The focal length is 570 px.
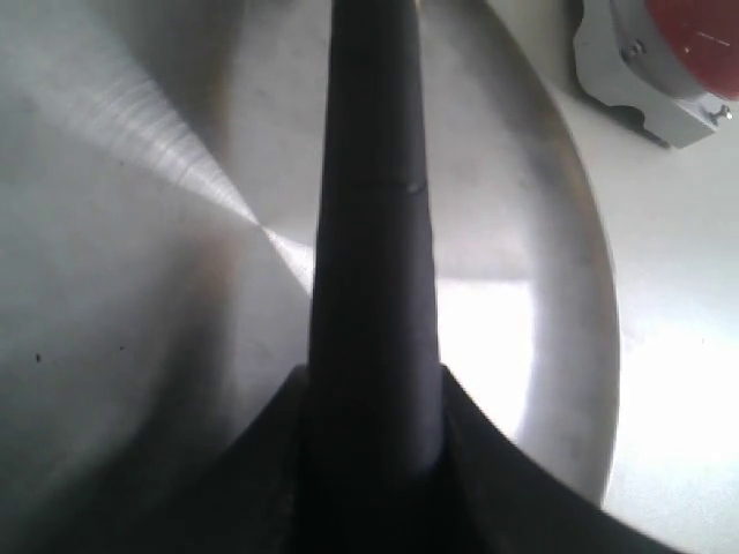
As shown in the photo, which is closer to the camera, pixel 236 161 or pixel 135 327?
pixel 135 327

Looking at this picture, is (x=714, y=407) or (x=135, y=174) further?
(x=714, y=407)

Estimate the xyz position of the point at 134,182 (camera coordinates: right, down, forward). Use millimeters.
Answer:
(-57, -17, 141)

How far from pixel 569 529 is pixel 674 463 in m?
0.19

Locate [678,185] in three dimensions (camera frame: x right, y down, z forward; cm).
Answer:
(15.2, -3.2, 28.1)

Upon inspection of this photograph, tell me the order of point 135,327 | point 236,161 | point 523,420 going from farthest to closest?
point 523,420 → point 236,161 → point 135,327

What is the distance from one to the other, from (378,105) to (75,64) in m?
0.09

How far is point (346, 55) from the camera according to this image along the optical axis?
0.11 meters

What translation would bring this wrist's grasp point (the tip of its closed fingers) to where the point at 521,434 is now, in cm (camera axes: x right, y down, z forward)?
(4.5, 2.5, 5.6)

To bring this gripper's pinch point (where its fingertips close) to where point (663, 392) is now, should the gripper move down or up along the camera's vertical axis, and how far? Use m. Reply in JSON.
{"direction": "down", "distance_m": 0.024}

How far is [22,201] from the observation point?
12.7 cm

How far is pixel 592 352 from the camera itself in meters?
0.20

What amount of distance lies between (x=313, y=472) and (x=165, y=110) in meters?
0.11

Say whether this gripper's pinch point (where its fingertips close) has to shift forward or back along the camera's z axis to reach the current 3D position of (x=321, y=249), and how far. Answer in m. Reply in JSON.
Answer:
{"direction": "back", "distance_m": 0.025}

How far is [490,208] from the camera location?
0.20 meters

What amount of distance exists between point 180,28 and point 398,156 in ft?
0.31

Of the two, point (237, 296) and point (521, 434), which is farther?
point (521, 434)

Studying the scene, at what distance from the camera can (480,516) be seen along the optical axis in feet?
0.21

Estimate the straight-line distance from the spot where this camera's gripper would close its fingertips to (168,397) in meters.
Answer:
0.05

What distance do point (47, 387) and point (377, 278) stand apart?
78 millimetres

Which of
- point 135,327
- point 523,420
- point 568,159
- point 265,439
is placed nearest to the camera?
point 265,439

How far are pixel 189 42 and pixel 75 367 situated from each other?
0.09 m

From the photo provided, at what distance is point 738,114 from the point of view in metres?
0.34

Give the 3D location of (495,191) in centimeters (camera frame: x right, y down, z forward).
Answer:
(4.6, -2.2, 20.5)

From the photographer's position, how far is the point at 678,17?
222 millimetres

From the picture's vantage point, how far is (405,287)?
0.09 meters

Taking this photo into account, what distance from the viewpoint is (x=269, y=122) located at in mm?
165
